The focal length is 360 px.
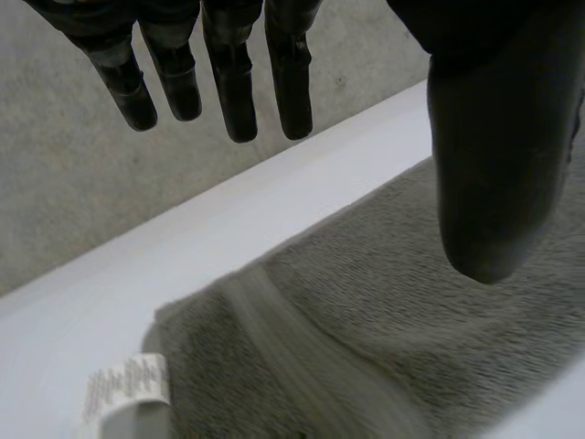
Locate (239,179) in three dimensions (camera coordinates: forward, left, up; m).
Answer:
(0.636, 0.095, 0.076)

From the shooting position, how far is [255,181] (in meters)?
0.594

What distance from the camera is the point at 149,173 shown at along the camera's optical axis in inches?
23.74

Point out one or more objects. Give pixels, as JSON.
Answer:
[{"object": "white label", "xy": [128, 388]}]

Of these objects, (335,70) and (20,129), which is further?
(335,70)

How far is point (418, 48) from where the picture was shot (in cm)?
79.5

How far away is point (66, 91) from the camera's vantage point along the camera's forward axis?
1.727 feet

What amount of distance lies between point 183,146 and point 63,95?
0.607 feet

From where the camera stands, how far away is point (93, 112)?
0.548m

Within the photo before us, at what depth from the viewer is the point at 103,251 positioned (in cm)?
54.4

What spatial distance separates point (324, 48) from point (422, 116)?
24.5cm

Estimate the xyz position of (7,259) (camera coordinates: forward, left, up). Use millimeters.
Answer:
(540, 434, -56)

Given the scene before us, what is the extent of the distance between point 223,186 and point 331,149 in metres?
0.200

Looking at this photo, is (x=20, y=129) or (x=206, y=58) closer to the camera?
(x=20, y=129)

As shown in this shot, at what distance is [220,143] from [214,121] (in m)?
0.039

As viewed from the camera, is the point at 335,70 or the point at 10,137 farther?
the point at 335,70

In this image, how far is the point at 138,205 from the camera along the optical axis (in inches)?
23.85

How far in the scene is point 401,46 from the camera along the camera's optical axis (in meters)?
0.774
